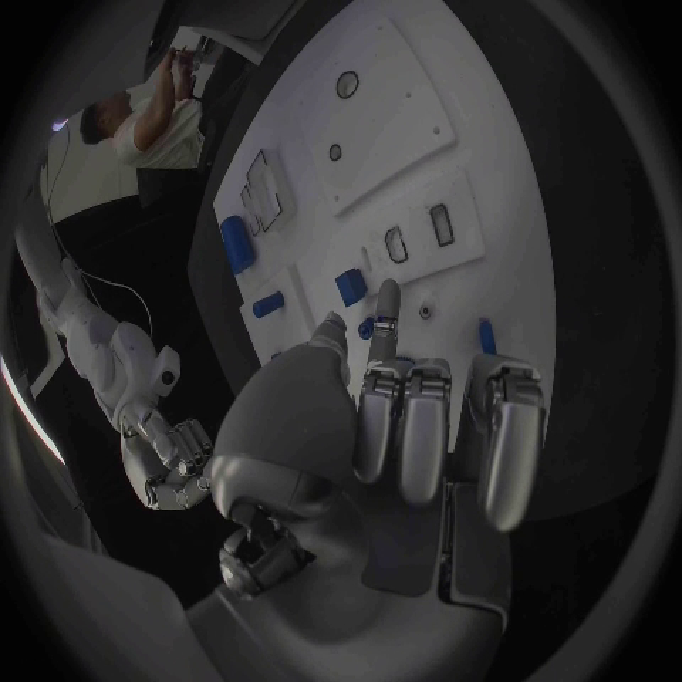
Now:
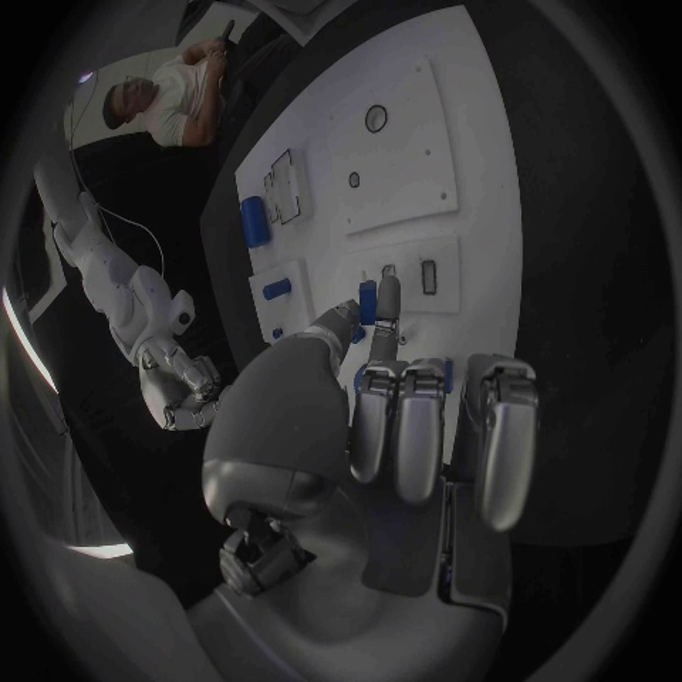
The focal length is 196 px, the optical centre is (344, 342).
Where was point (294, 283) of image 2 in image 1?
[287, 293]
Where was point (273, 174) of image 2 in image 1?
[249, 184]
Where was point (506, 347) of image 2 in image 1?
[543, 280]
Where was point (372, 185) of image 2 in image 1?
[356, 150]
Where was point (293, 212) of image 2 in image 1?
[274, 213]
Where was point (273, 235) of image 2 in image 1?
[258, 249]
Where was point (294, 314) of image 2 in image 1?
[291, 327]
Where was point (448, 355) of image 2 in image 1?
[480, 315]
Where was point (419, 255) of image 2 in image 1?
[425, 203]
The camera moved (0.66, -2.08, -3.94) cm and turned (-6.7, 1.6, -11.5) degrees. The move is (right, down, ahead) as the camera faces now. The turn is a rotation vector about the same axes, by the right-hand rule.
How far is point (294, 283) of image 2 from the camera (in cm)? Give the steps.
Match in image 1: (287, 293)
Lens distortion: too large to triangulate
Estimated depth ≈ 24.4 cm
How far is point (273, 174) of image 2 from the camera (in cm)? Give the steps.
Match in image 1: (249, 184)
Lens distortion: too large to triangulate
Estimated depth ≈ 20.0 cm
